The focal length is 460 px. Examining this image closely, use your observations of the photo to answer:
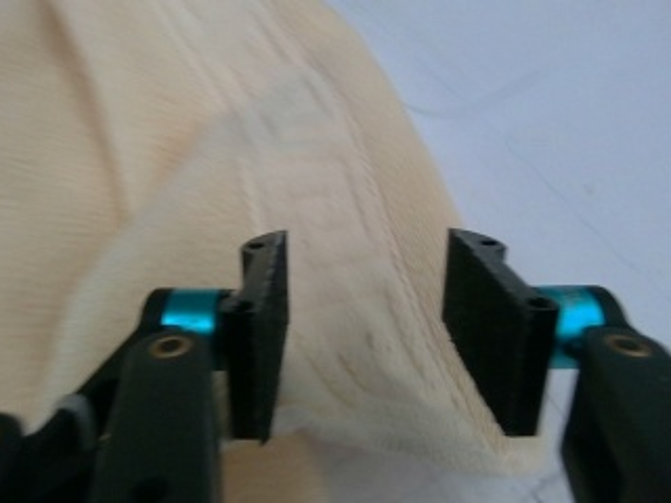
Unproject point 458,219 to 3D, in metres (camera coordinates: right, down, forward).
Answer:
(0.048, -0.013, 0.179)

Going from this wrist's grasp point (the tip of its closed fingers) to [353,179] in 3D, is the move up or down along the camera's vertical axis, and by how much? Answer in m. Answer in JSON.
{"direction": "up", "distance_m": 0.035}

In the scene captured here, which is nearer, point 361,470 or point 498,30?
point 361,470

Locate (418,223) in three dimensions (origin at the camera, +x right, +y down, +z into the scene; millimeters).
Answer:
(31, -11, 173)

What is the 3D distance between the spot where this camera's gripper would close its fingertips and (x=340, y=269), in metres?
0.053

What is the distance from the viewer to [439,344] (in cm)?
14.9

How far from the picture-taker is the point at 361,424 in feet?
0.469

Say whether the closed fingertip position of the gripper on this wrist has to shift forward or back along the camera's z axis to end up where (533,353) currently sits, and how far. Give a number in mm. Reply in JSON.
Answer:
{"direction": "back", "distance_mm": 37}

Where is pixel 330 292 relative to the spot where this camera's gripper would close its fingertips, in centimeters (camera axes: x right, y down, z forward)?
(-0.7, 0.8, 5.0)

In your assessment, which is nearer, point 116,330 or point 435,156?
point 116,330

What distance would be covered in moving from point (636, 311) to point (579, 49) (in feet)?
0.436

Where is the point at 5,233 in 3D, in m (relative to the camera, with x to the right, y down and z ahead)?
(-0.132, -0.007, 0.176)

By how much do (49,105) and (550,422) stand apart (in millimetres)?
252

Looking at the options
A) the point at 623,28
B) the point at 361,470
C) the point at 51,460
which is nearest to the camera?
the point at 51,460

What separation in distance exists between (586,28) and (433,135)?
10.4cm

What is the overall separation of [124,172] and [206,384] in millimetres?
152

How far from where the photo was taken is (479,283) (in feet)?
0.298

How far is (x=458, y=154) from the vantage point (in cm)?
19.8

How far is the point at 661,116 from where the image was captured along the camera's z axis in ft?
0.669

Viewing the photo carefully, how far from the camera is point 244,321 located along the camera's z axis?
0.073m

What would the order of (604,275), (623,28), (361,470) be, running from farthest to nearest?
(623,28) > (604,275) > (361,470)

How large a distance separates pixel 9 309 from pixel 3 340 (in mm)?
12

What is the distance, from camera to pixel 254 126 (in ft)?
0.633

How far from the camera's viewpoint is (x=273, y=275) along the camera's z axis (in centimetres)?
8.7

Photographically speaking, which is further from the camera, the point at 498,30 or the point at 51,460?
the point at 498,30

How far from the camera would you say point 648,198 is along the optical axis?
186 mm
